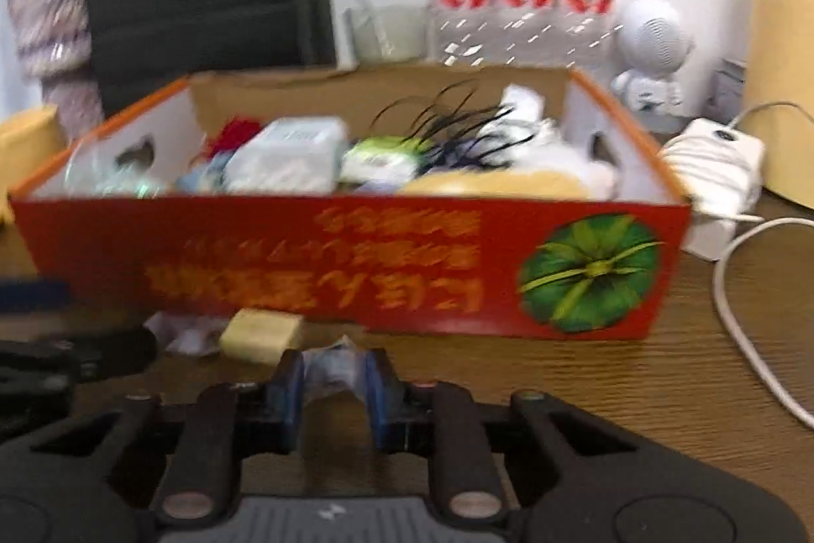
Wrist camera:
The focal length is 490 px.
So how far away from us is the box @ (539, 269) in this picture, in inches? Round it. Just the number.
7
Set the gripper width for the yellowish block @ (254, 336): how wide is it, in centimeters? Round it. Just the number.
3
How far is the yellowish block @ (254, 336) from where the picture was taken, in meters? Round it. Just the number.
0.20
